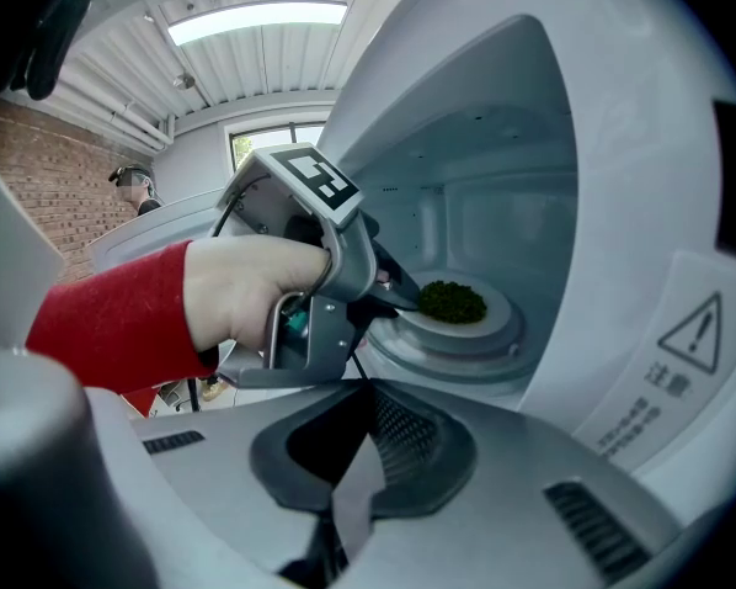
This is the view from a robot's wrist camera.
<question>Work out whether pixel [286, 332] or pixel [284, 132] is the more distant one. Tell me briefly.</question>
<answer>I think pixel [284, 132].</answer>
<question>From pixel [276, 141], how far is pixel [259, 139]? Tell me briefly.</question>
<answer>roughly 23 centimetres</answer>
<question>How far back from the lens is pixel [239, 147]? Tell me briefly.</question>
<answer>Estimated at 166 centimetres.</answer>
<question>Find the depth of pixel [239, 143]. Tell me briefly.</question>
<answer>164 centimetres, roughly.</answer>
<question>I'd like the distance from the camera to pixel [259, 139]. Tell me briefly.</question>
<answer>It's roughly 171 centimetres from the lens.</answer>
<question>Taking depth into account, what's the distance between pixel [286, 332] and pixel [227, 165]? Tell me briefly.</question>
<answer>The distance is about 268 centimetres.</answer>
